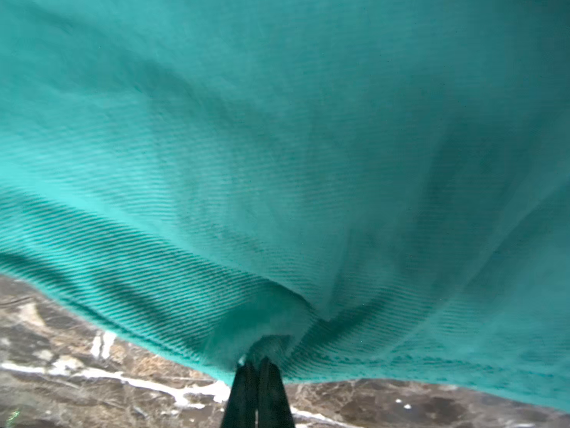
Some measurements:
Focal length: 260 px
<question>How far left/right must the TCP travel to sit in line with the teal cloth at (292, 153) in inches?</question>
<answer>0.4 inches to the right</answer>
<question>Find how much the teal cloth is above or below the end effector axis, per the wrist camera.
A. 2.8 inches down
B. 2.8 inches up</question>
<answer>B</answer>
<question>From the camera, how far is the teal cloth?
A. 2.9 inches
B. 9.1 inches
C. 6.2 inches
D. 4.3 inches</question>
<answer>A</answer>
